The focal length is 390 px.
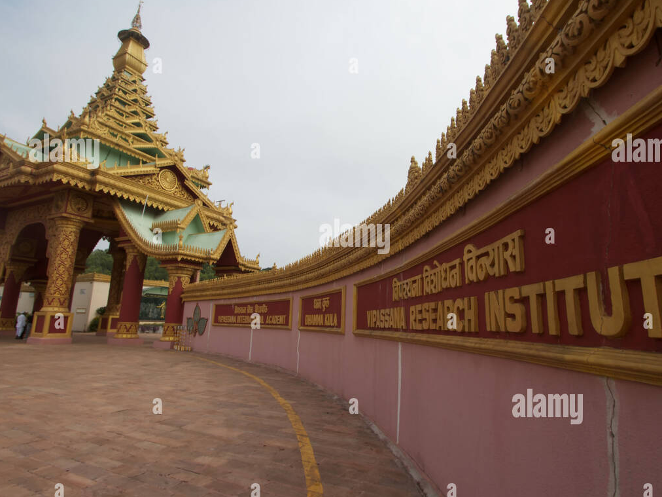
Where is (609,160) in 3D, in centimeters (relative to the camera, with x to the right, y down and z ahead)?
(121, -38, 162)

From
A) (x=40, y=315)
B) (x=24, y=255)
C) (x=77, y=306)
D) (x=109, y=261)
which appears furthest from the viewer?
(x=109, y=261)

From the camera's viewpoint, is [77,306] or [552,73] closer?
[552,73]

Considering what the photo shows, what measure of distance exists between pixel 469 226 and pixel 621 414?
167 centimetres

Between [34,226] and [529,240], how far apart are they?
24.0 metres

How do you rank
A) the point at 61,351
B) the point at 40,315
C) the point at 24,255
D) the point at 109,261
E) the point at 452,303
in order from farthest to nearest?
the point at 109,261 → the point at 24,255 → the point at 40,315 → the point at 61,351 → the point at 452,303

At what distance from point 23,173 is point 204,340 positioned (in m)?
10.0

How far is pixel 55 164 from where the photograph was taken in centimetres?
1577

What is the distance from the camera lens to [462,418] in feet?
8.94

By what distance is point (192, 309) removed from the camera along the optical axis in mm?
15811

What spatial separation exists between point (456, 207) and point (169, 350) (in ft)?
47.2

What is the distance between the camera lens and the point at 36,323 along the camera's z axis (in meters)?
15.9

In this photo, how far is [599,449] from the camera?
148cm

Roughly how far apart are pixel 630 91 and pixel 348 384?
5.55 metres

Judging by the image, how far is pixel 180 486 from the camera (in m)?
3.04

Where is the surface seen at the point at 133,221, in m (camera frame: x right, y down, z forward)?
(-8.51, -1.12, 17.44)

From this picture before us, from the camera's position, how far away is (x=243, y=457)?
12.2 feet

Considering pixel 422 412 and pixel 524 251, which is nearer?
pixel 524 251

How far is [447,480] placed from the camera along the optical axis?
112 inches

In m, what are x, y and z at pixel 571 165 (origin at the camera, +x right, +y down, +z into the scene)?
(1.16, -0.39, 1.81)

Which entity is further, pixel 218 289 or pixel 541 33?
pixel 218 289

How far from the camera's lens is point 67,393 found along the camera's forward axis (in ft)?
21.4

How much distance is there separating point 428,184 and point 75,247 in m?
17.8
